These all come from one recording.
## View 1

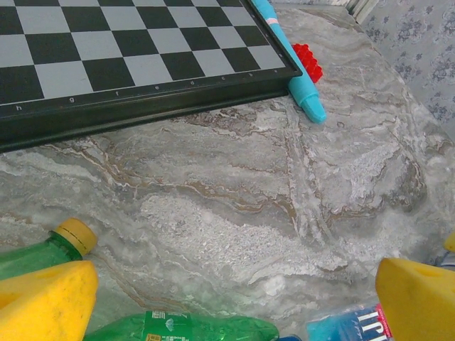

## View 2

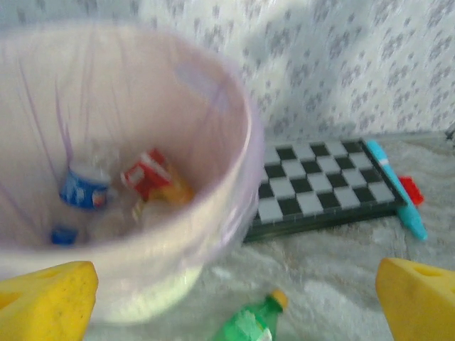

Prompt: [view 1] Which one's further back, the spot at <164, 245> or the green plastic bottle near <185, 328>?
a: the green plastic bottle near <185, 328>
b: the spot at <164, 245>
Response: b

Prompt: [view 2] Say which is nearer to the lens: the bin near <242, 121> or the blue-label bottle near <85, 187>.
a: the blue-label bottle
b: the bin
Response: b

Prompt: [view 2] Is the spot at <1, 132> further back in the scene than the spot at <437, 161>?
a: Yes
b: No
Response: b

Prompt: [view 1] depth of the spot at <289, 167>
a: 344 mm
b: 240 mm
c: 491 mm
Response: a

